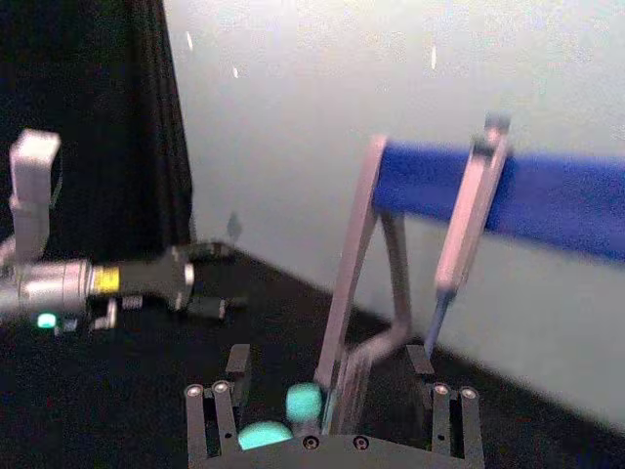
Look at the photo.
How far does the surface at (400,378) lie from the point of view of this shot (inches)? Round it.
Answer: 18 inches
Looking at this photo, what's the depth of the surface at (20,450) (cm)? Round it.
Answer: 35 centimetres
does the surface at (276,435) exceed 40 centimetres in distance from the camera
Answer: no
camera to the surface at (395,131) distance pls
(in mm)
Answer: 513 millimetres
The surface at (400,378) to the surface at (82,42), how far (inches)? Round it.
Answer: 36 inches
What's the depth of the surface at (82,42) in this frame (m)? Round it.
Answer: 0.82 metres
